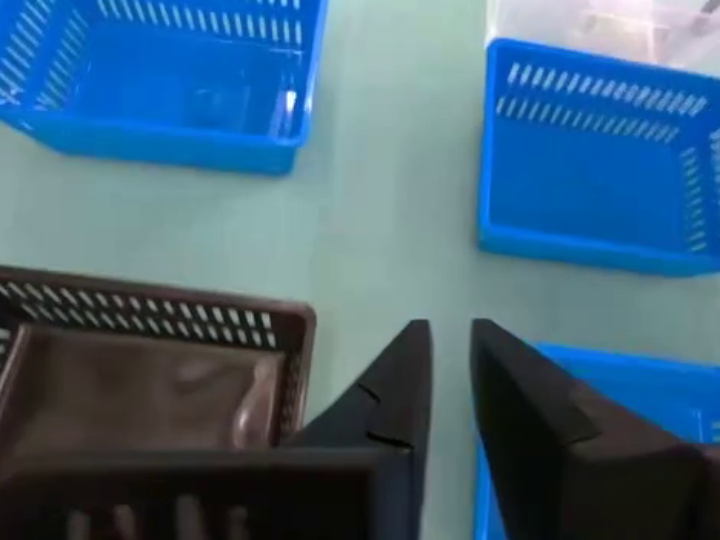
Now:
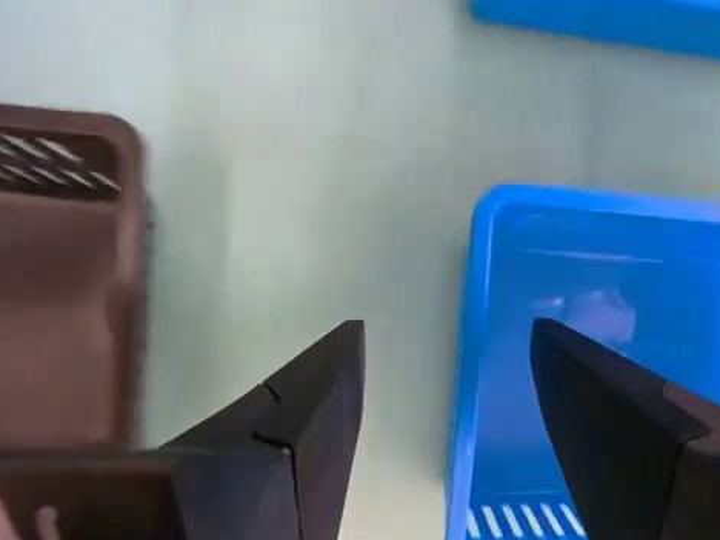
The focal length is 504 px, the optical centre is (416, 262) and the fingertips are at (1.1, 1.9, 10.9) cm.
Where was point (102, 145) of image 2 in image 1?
[296, 318]
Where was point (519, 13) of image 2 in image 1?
[507, 248]
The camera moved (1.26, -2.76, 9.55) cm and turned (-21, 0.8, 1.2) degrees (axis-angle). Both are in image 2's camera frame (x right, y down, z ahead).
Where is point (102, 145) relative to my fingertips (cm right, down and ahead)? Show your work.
In image 1: (296, 318)
Lens distortion: small
Without the rotation = (296, 318) rotated by (21, -0.8, -1.2) degrees = (284, 133)
Disparity in x = 284 - 102 = 182 px
Pixels from centre = 284 - 416 = -132 px
Depth = (focal length * move right - pixels from centre * move ahead) / disparity = (504 * 1.26 - (-132) * 9.55) / 182 = (635.04 - (-1260.6)) / 182 = 1895.64 / 182 = 10.4 cm
Right of the camera = (x - centre x) * depth / focal length = (102 - 416) * 10.4 / 504 = -6.5 cm
Down from the camera = (y - centre y) * depth / focal length = (145 - 262) * 10.4 / 504 = -2.4 cm
From the fingertips = (right, down, depth) - fingertips = (-6.5, -2.4, 10.4) - (1.1, 1.9, 10.9) = (-7.6, -4.3, -0.5) cm
Would closing now pinch that exact spot? no
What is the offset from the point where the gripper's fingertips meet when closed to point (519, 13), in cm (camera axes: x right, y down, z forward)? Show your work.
In image 1: (507, 248)
Lens distortion: small, but the shift is too small to rely on once the turn is undone
Depth ≈ 15.7 cm
Right of the camera = (x - centre x) * depth / focal length = (519 - 416) * 15.7 / 504 = 3.2 cm
Down from the camera = (y - centre y) * depth / focal length = (13 - 262) * 15.7 / 504 = -7.8 cm
From the fingertips = (right, down, depth) - fingertips = (3.2, -7.8, 15.7) - (1.1, 1.9, 10.9) = (2.1, -9.7, 4.8) cm
Would closing now pinch that exact spot? no
